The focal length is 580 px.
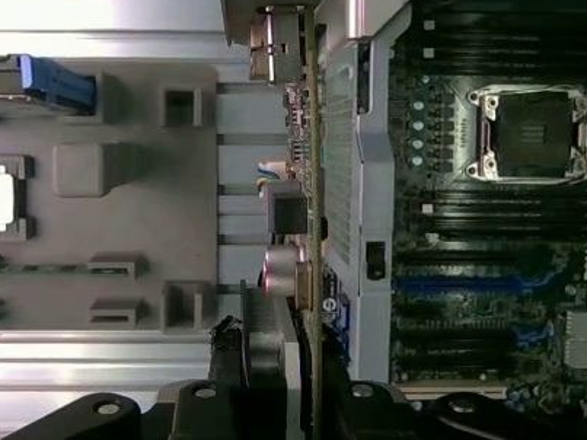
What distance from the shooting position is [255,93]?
0.444 m

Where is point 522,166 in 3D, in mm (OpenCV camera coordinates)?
(174, -41, 449)

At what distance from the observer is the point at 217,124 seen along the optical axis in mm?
444

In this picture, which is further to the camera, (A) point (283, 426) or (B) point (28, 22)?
(B) point (28, 22)

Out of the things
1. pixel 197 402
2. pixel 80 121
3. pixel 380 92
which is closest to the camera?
pixel 197 402

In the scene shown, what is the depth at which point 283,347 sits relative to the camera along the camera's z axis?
125 mm

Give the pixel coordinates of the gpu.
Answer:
(306, 182)

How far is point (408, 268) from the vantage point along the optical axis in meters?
0.453

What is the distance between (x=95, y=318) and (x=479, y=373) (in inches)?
11.85

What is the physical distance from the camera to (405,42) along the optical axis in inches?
16.81

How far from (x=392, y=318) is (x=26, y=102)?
0.307 meters

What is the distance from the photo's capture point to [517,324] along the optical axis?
0.467 metres

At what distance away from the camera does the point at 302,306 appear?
5.54 inches

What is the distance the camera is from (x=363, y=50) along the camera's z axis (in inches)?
11.67

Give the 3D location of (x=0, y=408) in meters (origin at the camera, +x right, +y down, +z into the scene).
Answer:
(-0.237, 0.153, 0.458)

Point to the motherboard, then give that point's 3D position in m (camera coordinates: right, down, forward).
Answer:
(529, 241), at (0.181, 0.015, 0.457)

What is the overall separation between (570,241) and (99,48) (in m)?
0.395

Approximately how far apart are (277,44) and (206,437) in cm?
7.8
